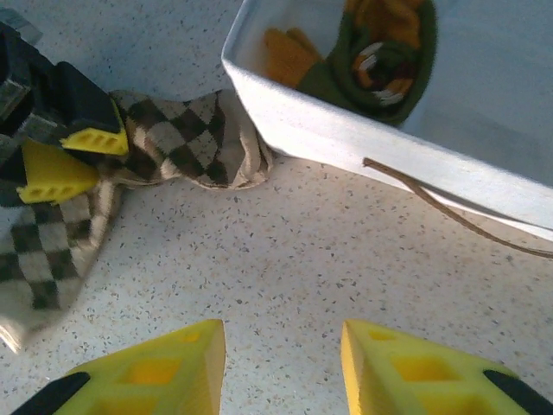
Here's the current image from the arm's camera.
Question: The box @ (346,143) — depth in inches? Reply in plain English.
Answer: Looks like 6.9in.

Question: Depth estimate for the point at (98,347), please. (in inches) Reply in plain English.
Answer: 9.8in, roughly.

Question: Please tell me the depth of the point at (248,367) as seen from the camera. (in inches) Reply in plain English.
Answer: Depth: 9.0in.

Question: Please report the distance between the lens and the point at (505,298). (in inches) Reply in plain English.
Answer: Approximately 8.4in.

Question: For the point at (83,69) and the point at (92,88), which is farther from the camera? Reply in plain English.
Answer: The point at (83,69).

